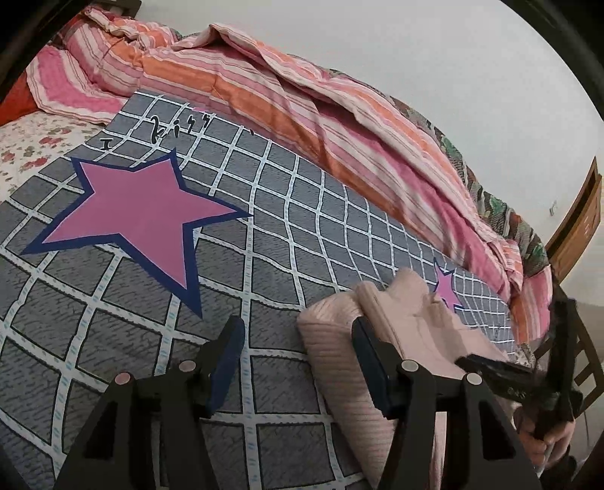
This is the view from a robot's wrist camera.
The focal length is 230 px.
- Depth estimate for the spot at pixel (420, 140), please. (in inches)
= 13.9
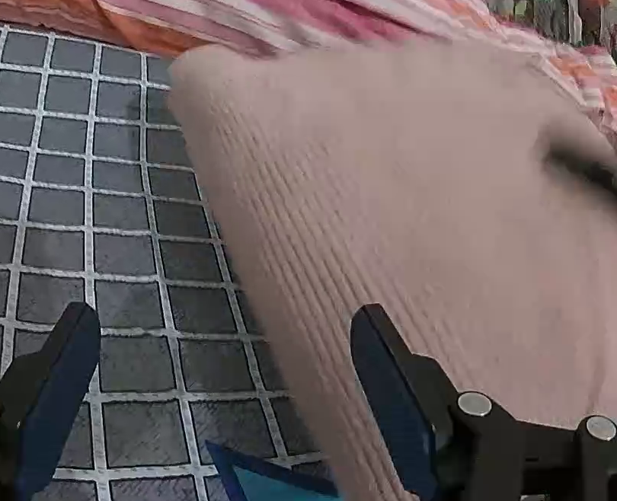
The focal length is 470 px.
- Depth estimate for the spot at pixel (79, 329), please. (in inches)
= 3.8
